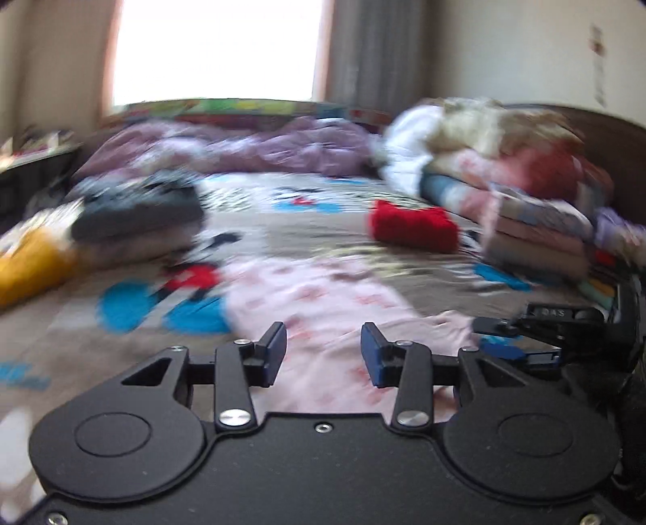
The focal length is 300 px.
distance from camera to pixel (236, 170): 1365 mm.
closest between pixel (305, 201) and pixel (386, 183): Pixel (305, 201).
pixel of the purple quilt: (250, 154)
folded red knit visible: True.
